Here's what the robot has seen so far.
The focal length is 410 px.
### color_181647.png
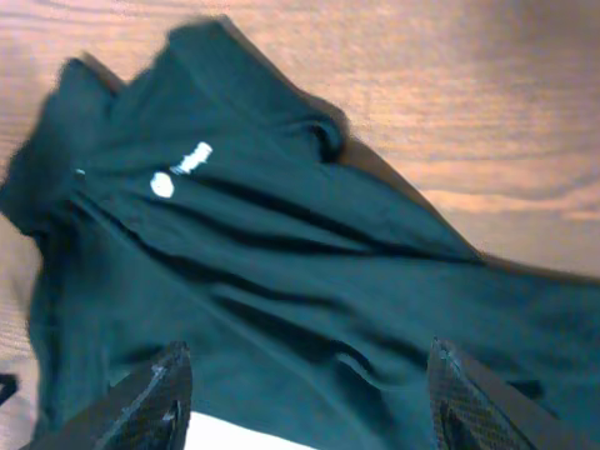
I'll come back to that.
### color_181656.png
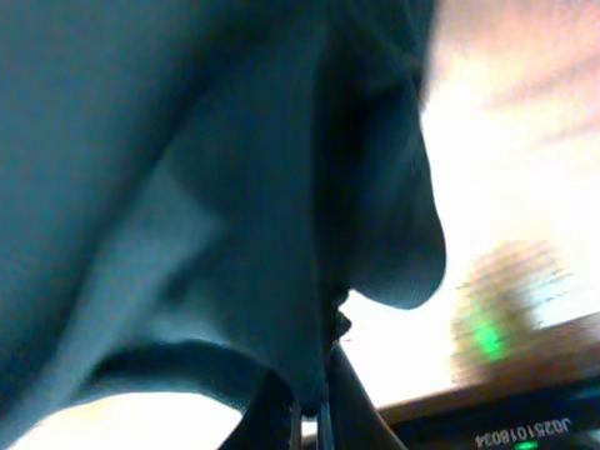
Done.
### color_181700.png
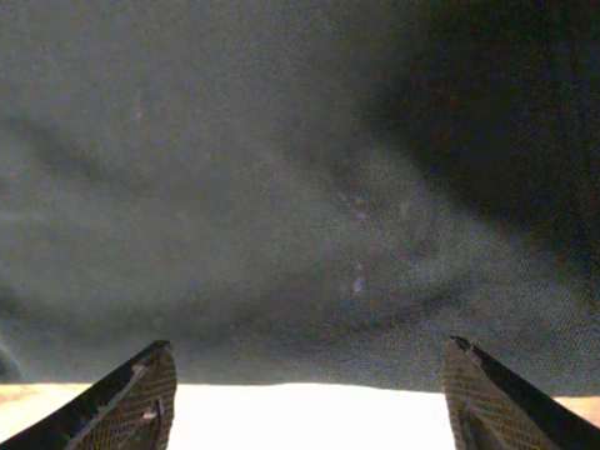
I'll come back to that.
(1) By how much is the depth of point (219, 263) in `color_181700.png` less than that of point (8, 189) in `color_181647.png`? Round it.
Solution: 12 inches.
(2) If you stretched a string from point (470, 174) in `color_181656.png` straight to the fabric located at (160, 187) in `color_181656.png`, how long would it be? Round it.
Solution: 5 inches.
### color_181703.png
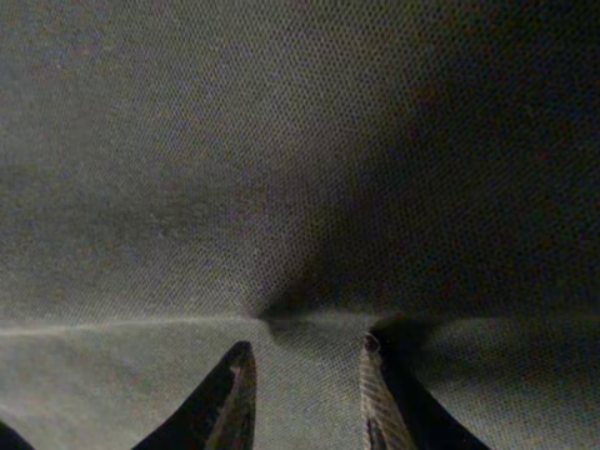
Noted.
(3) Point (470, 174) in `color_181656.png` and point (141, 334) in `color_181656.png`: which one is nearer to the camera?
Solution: Point (470, 174) in `color_181656.png`.
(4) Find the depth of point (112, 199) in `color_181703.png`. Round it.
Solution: 4 inches.
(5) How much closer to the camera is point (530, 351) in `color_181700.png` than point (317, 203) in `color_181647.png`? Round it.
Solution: 10 inches.
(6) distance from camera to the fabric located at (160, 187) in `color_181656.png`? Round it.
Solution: 7 inches.
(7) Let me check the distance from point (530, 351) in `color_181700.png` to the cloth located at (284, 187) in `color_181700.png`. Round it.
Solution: 4 inches.
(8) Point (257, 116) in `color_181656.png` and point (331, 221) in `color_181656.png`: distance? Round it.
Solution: 2 inches.
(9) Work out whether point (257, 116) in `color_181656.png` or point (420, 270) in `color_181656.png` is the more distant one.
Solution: Point (420, 270) in `color_181656.png`.
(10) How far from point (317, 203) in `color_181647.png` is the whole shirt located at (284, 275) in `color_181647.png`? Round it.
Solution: 3 inches.
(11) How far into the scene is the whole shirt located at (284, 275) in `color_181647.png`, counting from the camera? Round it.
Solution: 16 inches.
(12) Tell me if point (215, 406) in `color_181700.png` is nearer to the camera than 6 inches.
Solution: No.
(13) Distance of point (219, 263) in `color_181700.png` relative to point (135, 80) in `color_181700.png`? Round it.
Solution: 3 inches.
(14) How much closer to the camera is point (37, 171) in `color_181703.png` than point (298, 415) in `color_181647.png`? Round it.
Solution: 11 inches.
